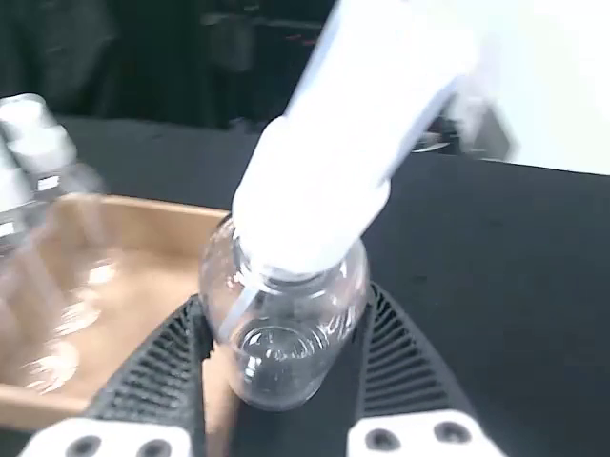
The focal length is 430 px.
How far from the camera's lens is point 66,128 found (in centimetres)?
42.9

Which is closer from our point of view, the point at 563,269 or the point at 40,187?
the point at 40,187

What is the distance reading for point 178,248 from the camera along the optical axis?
0.33 m

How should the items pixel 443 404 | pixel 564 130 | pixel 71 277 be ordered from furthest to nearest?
1. pixel 564 130
2. pixel 71 277
3. pixel 443 404

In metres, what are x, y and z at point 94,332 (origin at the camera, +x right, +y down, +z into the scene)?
(-0.133, 0.071, 0.282)

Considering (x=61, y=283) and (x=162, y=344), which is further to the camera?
(x=61, y=283)

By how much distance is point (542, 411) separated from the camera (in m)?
0.26

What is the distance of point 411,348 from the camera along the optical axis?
9.7 centimetres

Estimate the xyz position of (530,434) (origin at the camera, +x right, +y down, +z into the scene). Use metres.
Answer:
(0.134, 0.123, 0.251)

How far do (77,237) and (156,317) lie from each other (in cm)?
8.9

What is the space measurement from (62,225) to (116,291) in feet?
0.19

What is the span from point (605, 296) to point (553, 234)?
0.198 feet

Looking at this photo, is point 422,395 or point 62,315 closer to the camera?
point 422,395

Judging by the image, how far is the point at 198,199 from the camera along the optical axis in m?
0.37

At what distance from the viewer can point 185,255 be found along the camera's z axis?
0.33 m

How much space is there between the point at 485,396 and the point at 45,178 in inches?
11.66

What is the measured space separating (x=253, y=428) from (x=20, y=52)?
22.92 inches

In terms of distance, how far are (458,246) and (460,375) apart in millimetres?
107

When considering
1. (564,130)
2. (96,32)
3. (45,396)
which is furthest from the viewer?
(564,130)

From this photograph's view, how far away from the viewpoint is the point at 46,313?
28.9 cm

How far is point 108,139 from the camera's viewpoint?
0.42 metres

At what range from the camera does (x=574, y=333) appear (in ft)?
0.97

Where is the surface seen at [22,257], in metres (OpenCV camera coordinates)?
(-0.164, 0.020, 0.258)
